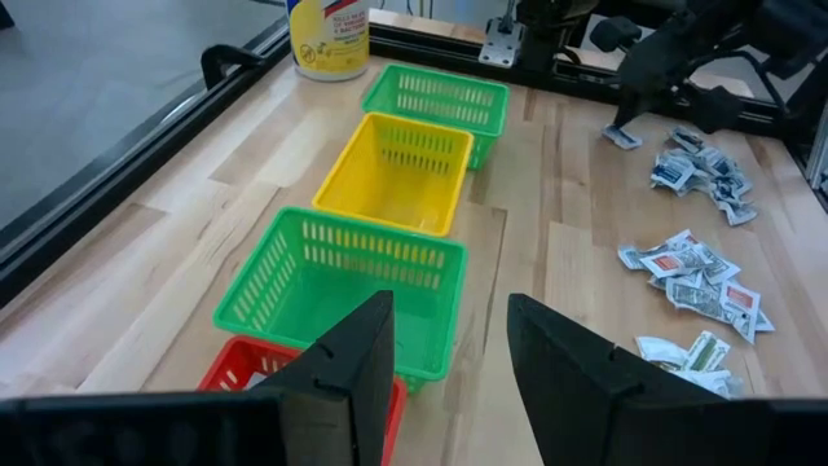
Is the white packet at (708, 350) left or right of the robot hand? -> Right.
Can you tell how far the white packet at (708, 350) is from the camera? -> 321 millimeters.
